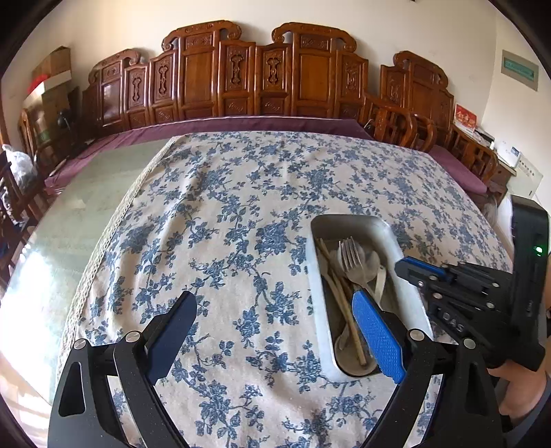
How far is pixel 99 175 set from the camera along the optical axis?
459mm

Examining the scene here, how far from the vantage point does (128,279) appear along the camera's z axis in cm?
25.2

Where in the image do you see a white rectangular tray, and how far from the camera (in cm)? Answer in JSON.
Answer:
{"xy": [318, 276], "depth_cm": 21.7}

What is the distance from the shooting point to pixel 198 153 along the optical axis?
50.8 centimetres

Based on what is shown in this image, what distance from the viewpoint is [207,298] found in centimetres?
24.9

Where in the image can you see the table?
(85,193)

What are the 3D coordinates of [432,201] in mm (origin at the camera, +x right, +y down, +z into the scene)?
(399, -84, 424)

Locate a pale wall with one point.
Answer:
(396, 24)

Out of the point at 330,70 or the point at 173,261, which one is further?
the point at 330,70

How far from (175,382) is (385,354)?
21.6 cm

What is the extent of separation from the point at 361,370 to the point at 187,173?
1.580ft

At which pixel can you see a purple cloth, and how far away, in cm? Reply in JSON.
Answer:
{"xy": [240, 123], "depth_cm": 99.9}

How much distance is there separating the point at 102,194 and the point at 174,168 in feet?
0.68

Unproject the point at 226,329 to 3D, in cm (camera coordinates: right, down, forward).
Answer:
(-5.7, 10.9, 22.3)

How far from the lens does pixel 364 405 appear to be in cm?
16.0

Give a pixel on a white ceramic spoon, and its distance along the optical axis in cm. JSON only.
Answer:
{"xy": [380, 278], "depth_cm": 25.0}

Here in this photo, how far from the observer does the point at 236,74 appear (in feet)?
3.19

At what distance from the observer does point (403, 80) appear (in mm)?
937

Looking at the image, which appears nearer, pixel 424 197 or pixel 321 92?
pixel 424 197

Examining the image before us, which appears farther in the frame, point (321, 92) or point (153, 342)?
point (321, 92)

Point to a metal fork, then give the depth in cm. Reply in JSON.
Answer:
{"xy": [349, 255], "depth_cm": 25.5}

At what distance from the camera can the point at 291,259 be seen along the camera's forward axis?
29.6 cm

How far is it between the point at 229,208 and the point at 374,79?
4.513 feet
